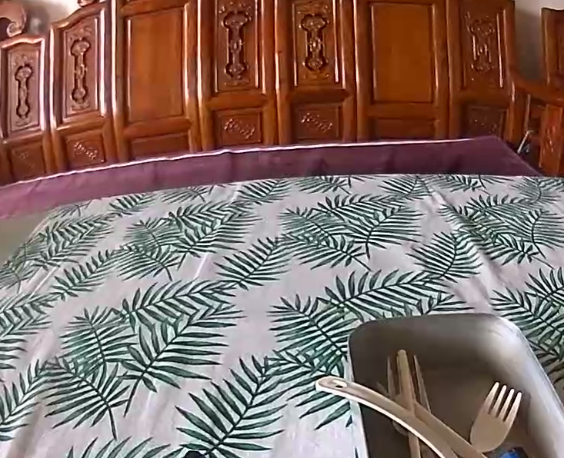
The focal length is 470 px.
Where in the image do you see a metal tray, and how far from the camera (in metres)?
(542,385), 0.250 metres

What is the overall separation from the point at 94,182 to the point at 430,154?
2.887ft

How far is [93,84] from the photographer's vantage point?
1.349 metres

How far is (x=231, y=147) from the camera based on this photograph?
1.375 metres

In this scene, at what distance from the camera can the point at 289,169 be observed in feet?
3.701

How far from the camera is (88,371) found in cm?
37.4

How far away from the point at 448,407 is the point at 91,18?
1.482 meters

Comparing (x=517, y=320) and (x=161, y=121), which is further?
(x=161, y=121)

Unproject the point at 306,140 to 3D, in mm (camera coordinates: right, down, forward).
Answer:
(66, -260, 1367)

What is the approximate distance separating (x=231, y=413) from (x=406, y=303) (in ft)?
0.636

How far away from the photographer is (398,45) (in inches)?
50.55

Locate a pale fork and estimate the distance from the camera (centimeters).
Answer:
[492,416], 27.3 centimeters

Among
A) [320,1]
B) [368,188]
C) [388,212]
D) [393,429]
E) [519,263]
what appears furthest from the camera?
[320,1]

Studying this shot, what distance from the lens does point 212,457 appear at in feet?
0.929

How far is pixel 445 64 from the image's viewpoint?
1278 mm

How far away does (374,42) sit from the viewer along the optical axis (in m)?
1.288

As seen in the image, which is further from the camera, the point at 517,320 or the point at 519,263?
the point at 519,263

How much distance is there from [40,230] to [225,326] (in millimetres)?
428

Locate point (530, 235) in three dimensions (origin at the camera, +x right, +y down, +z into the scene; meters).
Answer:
(0.306, -0.002, 0.534)

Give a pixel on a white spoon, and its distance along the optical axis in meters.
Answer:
(435, 437), 0.254 meters
